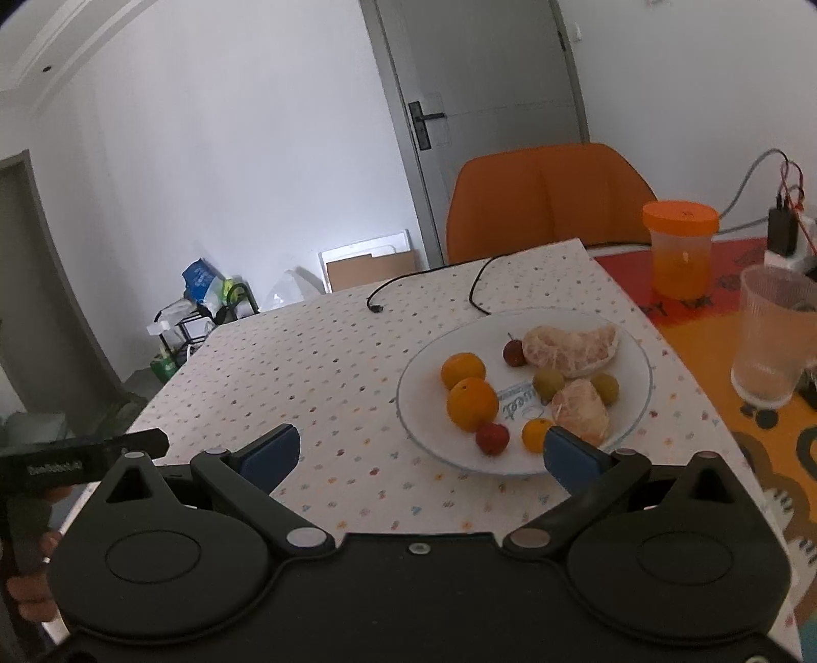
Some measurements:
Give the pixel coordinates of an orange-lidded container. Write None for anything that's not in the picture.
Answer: (679, 250)
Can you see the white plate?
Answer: Yes
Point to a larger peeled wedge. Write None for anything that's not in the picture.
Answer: (572, 350)
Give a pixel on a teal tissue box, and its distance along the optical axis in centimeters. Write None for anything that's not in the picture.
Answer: None
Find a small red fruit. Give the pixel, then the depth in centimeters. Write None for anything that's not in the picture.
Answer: (493, 437), 26.7 cm
